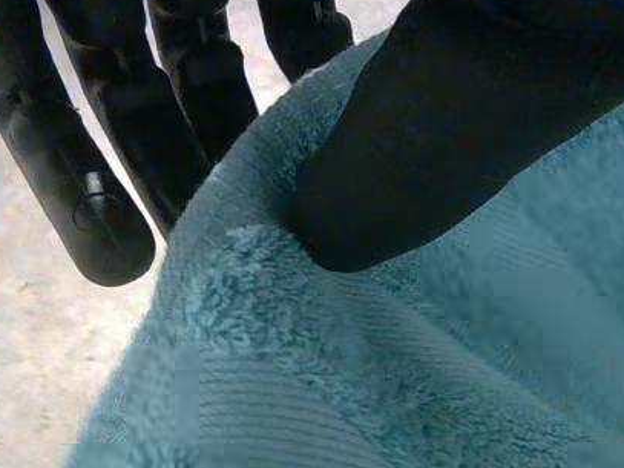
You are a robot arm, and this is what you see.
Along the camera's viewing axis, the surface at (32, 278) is seventy-eight centimetres out.
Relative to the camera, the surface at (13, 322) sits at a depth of seventy-five centimetres.
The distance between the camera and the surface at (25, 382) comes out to seventy centimetres.
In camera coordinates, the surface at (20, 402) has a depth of sixty-eight centimetres.
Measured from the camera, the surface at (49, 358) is seventy-one centimetres away.
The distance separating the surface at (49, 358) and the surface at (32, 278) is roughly thirteen centimetres.
